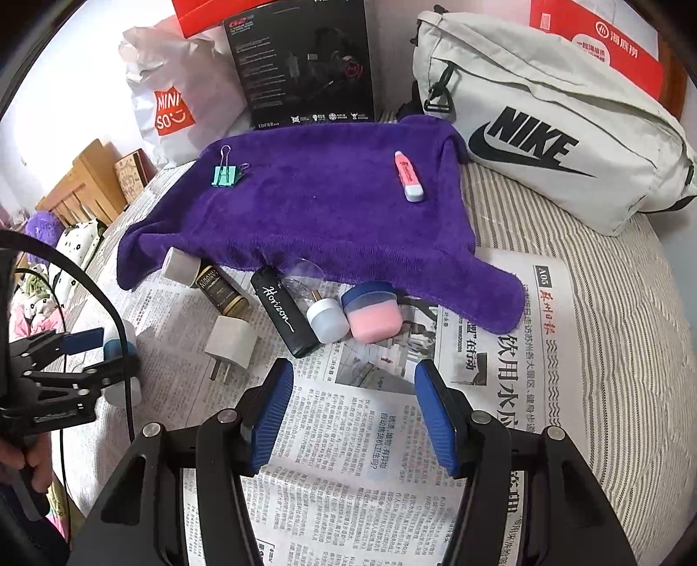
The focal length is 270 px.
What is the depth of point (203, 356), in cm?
18.1
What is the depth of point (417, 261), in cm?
16.3
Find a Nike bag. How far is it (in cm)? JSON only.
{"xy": [553, 135], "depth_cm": 16.8}
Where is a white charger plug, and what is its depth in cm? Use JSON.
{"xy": [231, 344], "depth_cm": 15.8}
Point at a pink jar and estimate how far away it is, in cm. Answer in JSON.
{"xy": [375, 316], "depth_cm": 16.6}
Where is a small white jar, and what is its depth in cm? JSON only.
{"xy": [327, 322], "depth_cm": 16.5}
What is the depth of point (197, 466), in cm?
5.1
